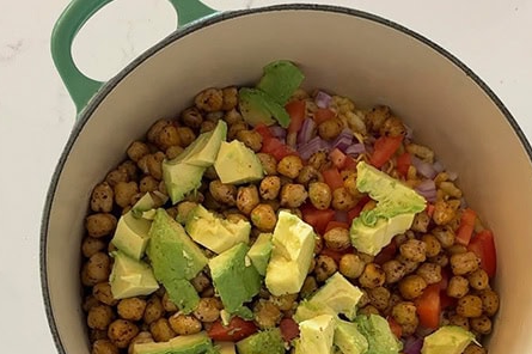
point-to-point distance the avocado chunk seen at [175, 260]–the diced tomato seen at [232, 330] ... 1.9 inches
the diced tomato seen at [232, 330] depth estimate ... 30.9 inches
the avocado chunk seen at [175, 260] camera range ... 30.5 inches
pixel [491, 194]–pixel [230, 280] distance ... 6.2 inches
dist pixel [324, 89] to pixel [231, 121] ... 2.4 inches
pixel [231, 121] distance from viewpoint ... 32.3 inches
